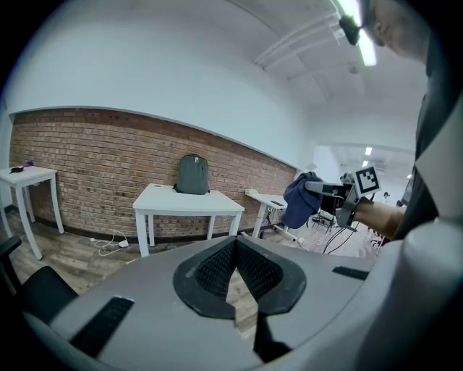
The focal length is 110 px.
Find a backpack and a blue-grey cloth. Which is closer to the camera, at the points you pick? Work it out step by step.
Backpack: at (193, 170), depth ~ 99.9 cm
Blue-grey cloth: at (304, 203), depth ~ 28.3 cm
Comparison: 28.3 < 99.9
Closer to the camera: blue-grey cloth
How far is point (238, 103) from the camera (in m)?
1.149
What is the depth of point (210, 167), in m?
1.298
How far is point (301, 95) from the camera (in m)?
1.749
